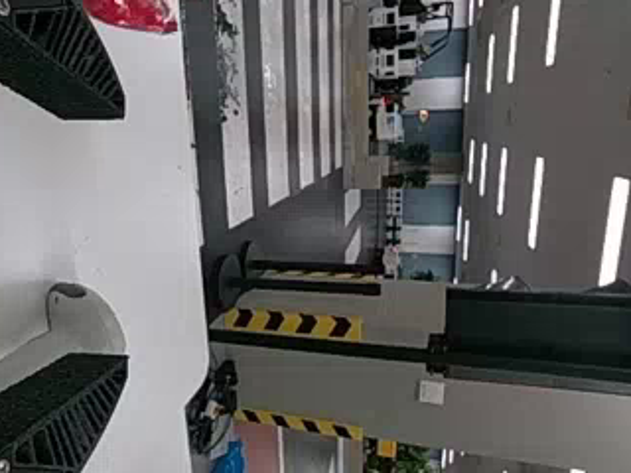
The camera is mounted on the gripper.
Depth of the surface at (592, 347) from the viewer?
A) 1.4 m
B) 2.1 m
C) 0.9 m
A)

Depth of the surface at (440, 221) from the viewer?
A) 8.9 m
B) 5.8 m
C) 13.7 m
C)

Depth of the surface at (527, 32) from the viewer?
A) 3.3 m
B) 6.7 m
B)

Depth of the surface at (555, 249) from the viewer?
A) 7.8 m
B) 5.2 m
B)

Depth of the surface at (432, 442) from the viewer?
A) 5.9 m
B) 9.3 m
C) 3.7 m
D) 2.4 m
D)

Depth of the surface at (8, 324) from the viewer?
A) 0.3 m
B) 0.2 m
C) 0.1 m
A)

Depth to the surface at (592, 446), please.
A) 1.3 m
B) 3.8 m
C) 2.2 m
C)

